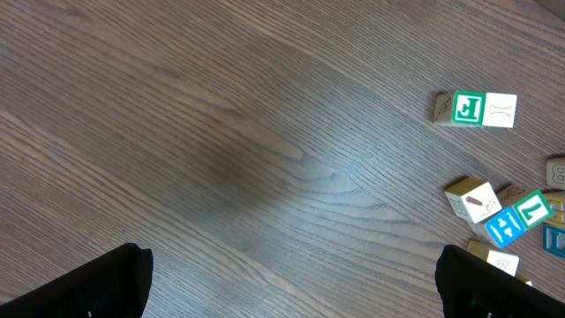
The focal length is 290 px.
- Can you estimate how wide the letter cube @ <471, 195> actually is?
- 1.6 in
